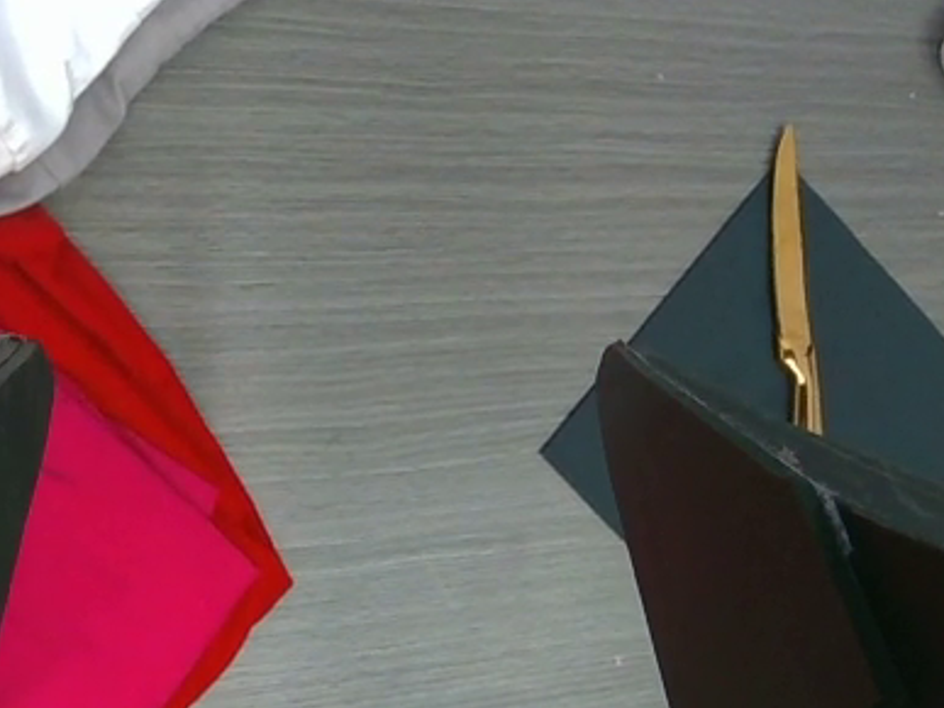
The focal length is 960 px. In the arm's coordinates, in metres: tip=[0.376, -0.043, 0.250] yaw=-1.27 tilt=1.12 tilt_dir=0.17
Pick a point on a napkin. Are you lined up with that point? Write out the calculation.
Napkin: at (928, 401)
Spot straight below the gripper: (171, 426)
Gap right in the image ~ 0.371 m
Gap up in the image ~ 0.015 m
Image right, in the arm's axes = (cos(yaw), sin(yaw)) = (cos(-1.27), sin(-1.27)) = (0.296, -0.955)
Image up, in the arm's axes = (-sin(yaw), cos(yaw)) = (0.955, 0.296)
Move = gap right * image right + gap up * image up = 0.371 * (0.296, -0.955) + 0.015 * (0.955, 0.296) = (0.124, -0.350) m
New position = tip + move = (0.376, -0.043) + (0.124, -0.350) = (0.500, -0.393) m
Length of the move = sqrt(0.124**2 + (-0.350)**2) = 0.371 m
Lined up (within 0.02 m)? 0.371 >= 0.02, so no
